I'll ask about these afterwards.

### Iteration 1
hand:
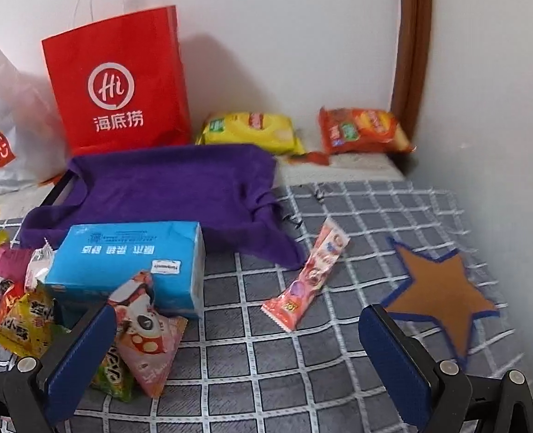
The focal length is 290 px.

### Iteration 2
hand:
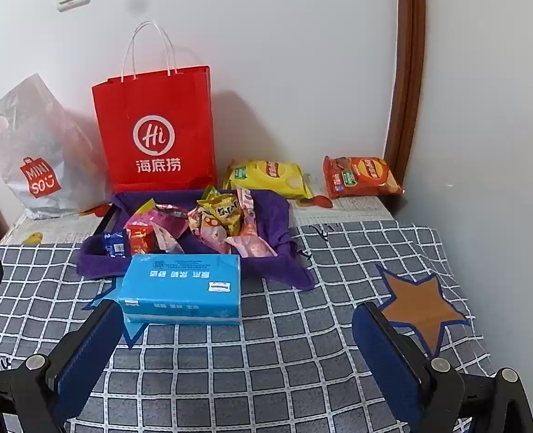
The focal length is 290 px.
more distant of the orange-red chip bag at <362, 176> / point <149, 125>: the orange-red chip bag at <362, 176>
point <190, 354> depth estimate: 12.2 inches
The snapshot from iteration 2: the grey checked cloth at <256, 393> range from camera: 10.7 inches
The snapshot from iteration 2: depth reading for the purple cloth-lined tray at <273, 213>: 20.5 inches
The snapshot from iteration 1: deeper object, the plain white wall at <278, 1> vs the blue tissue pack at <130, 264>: the plain white wall
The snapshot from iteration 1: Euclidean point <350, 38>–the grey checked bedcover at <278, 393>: 24.5 inches
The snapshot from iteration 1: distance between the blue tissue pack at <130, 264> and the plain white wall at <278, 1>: 20.7 inches
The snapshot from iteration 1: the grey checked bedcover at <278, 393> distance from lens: 7.9 inches
